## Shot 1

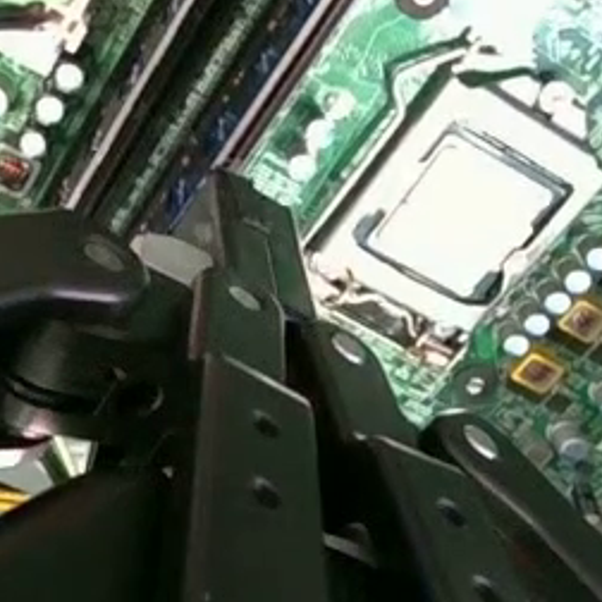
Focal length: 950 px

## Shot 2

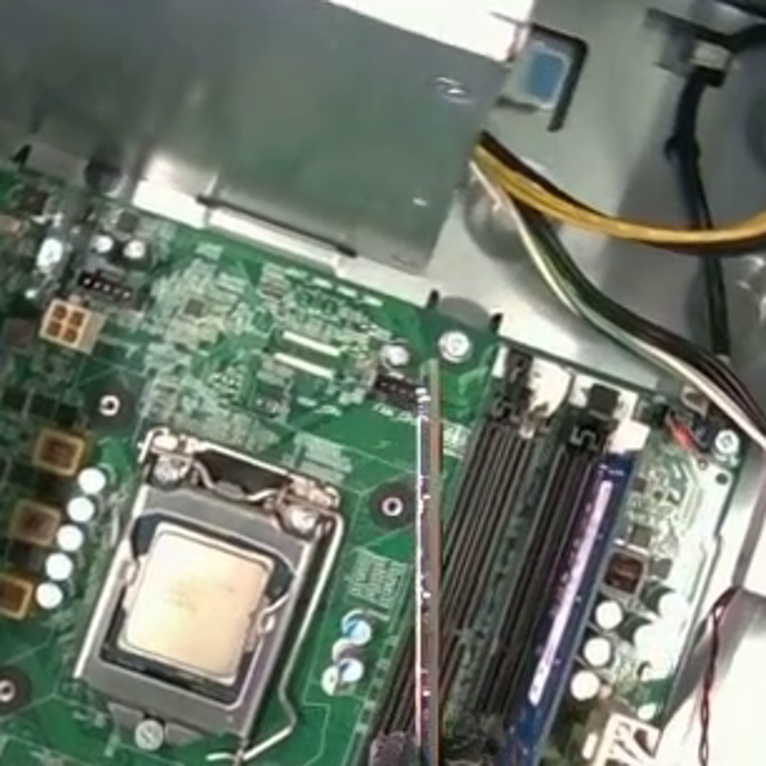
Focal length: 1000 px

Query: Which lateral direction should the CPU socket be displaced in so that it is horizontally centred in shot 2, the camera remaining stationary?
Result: right
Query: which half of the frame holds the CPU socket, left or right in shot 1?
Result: right
